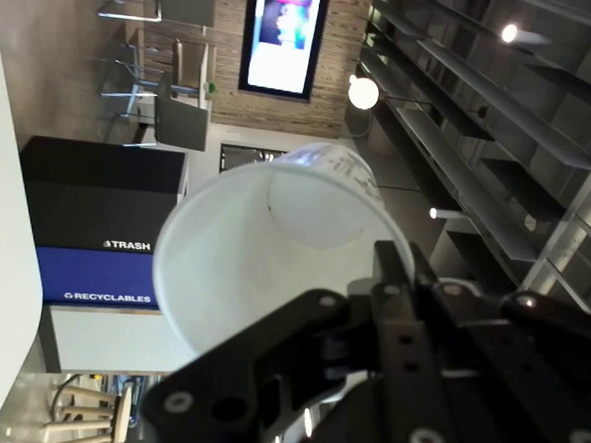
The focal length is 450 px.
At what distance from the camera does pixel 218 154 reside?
13.918 ft

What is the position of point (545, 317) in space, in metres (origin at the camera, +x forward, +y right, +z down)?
(0.110, 0.062, 0.024)

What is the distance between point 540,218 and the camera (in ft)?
7.870

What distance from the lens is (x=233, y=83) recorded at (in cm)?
417.7

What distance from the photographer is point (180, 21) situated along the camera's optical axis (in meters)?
2.876

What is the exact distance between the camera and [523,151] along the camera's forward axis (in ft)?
9.532

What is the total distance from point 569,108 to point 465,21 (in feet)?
3.974

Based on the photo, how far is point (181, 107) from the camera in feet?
10.574

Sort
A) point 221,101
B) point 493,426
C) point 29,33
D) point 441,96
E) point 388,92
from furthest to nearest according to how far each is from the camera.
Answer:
point 221,101, point 388,92, point 441,96, point 29,33, point 493,426

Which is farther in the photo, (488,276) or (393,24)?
(393,24)

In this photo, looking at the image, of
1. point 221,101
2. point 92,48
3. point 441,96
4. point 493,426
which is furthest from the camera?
point 221,101

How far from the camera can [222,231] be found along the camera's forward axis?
189 mm

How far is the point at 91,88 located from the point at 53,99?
0.584 meters

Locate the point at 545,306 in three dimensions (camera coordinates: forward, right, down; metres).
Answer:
(0.114, 0.064, 0.022)

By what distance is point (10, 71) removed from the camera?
6.132 feet

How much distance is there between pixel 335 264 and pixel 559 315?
12.8 cm

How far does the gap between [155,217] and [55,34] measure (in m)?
1.075

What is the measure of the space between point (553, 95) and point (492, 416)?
3138 millimetres

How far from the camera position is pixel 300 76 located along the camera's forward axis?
13.700 ft

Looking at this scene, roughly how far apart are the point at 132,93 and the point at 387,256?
3.653 meters

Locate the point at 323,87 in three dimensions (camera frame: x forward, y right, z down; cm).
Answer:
(426.6, 26.5, -126.7)

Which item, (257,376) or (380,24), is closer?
(257,376)

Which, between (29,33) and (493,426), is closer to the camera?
(493,426)
